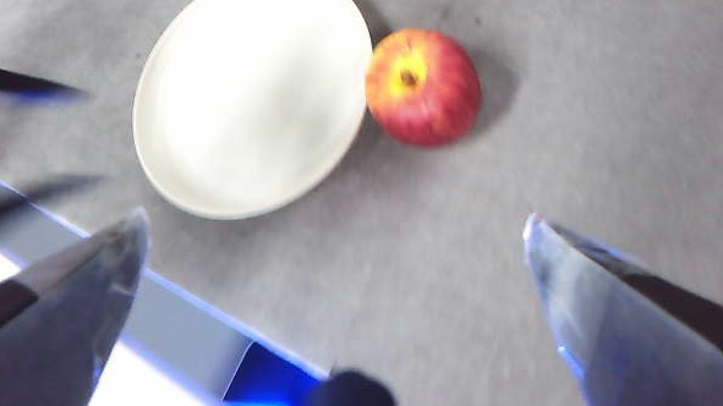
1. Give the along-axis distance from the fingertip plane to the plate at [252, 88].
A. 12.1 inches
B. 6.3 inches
A.
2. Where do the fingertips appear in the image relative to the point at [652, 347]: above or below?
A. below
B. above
B.
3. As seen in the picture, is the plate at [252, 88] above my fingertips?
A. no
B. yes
B.
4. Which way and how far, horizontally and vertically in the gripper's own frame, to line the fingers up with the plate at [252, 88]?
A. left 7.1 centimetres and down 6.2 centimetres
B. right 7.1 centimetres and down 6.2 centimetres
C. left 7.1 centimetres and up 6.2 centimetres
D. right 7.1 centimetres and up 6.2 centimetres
A.
